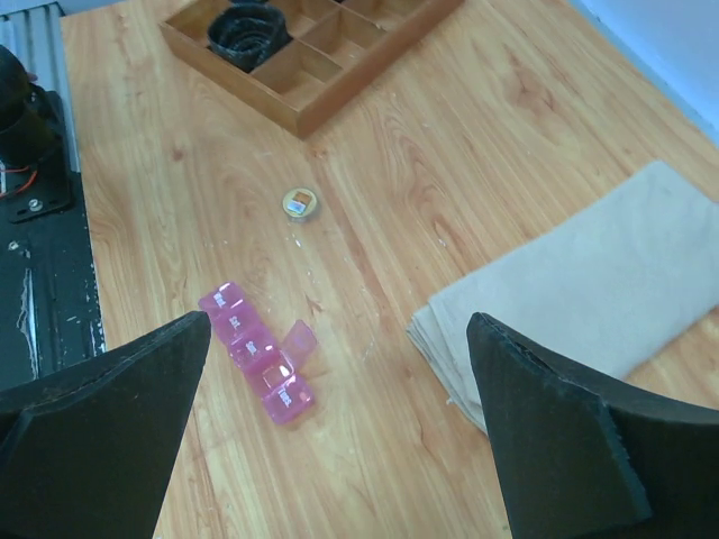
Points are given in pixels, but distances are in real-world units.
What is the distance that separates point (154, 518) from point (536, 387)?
0.332ft

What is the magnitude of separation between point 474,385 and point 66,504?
0.329 m

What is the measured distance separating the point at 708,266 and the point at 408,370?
30.6cm

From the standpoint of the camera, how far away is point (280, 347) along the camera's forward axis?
0.403 m

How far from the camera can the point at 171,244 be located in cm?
47.2

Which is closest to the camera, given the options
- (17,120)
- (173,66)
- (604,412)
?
(604,412)

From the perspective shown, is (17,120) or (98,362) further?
(17,120)

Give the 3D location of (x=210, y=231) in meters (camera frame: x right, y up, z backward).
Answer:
(-0.159, 0.038, -0.477)

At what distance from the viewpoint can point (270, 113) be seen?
0.534 meters

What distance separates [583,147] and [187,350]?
522 mm

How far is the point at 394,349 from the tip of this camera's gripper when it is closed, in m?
0.272

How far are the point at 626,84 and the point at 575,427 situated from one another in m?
0.625

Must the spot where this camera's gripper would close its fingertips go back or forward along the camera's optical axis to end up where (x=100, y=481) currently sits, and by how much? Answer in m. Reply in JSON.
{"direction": "back", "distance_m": 0.061}

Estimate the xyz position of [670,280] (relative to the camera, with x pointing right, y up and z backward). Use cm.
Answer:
(29.8, -1.3, -41.0)

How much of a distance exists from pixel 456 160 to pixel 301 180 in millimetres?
182

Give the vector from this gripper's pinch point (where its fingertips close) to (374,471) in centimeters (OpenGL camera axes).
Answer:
(2.2, -15.2, -21.7)

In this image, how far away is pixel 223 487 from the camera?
1.191ft

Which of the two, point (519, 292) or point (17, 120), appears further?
point (17, 120)

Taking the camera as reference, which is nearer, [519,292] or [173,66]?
[519,292]

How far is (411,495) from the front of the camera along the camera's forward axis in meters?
0.356

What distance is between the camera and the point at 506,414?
114 millimetres

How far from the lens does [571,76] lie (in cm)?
56.5

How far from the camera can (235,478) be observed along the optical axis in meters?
0.366

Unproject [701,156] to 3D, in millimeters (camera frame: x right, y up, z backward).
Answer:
(399, 127, -500)

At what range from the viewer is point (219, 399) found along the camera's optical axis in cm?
39.6

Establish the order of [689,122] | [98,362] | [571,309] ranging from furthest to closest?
[689,122]
[571,309]
[98,362]

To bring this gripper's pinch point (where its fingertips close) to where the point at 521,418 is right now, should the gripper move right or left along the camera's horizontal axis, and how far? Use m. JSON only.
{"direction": "right", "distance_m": 0.046}
